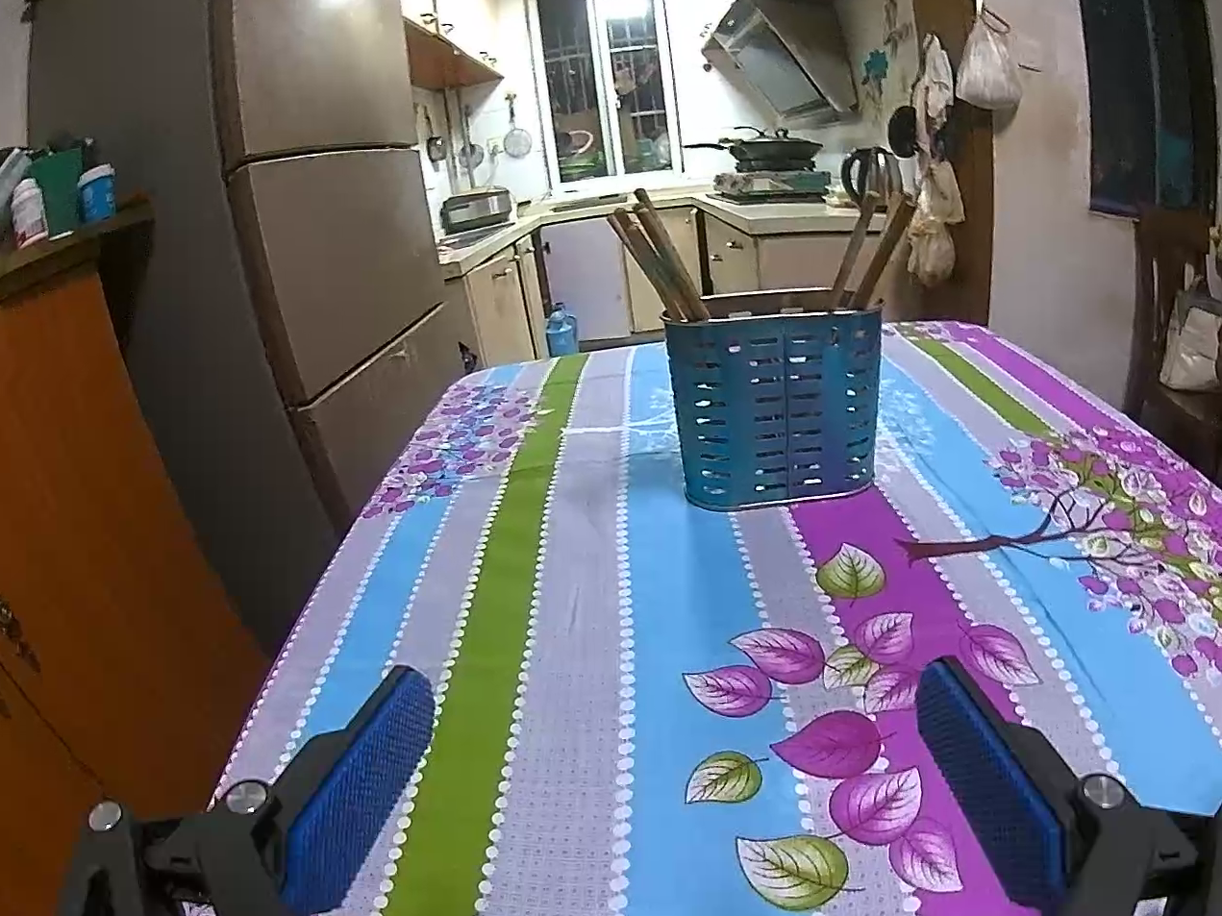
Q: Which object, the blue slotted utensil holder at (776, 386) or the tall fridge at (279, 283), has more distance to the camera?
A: It's the tall fridge.
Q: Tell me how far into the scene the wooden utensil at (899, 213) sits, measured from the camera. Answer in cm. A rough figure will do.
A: Looks like 36 cm.
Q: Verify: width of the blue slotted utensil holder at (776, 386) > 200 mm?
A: No.
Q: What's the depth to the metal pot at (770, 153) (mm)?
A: 1952 mm or so.
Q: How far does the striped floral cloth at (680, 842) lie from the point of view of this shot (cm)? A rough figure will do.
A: That's 22 cm.
